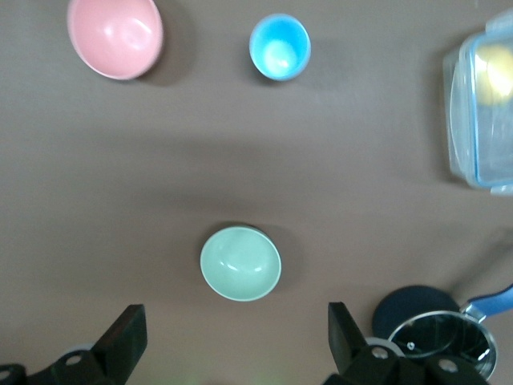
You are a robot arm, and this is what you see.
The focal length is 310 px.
The along-axis distance from the fingertips to the blue bowl at x=280, y=47 works out to 12.7 in.
To reach the blue bowl at x=280, y=47, the hand has to go right.
Pointing the TCP at the blue bowl at x=280, y=47 means moving it in the image up.
From the end effector fingertips to the mint-green bowl at x=241, y=262 it is 16.0 in.
